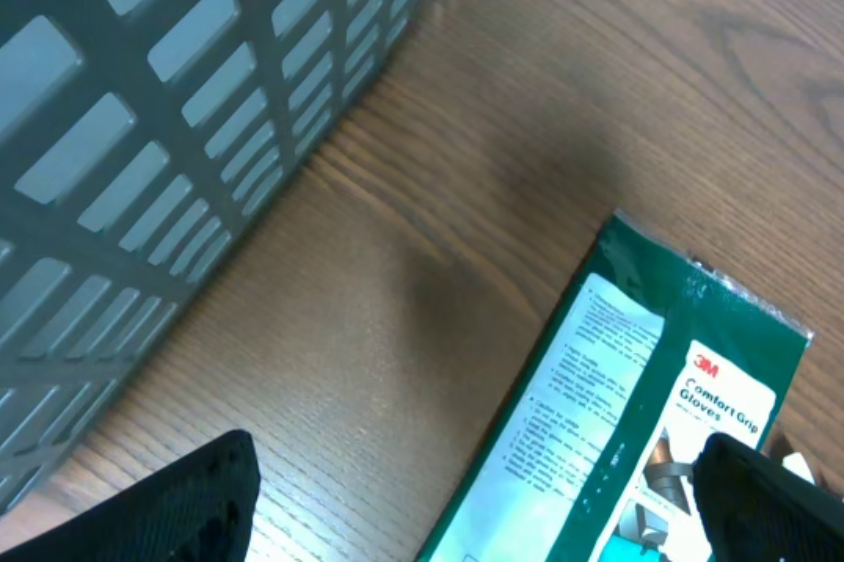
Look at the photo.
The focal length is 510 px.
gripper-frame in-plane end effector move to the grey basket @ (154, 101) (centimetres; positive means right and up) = -7, 6
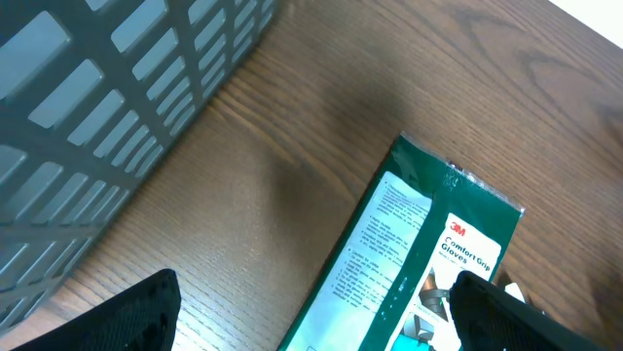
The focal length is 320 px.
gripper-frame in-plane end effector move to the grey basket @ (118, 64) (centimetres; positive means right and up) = -7, 6
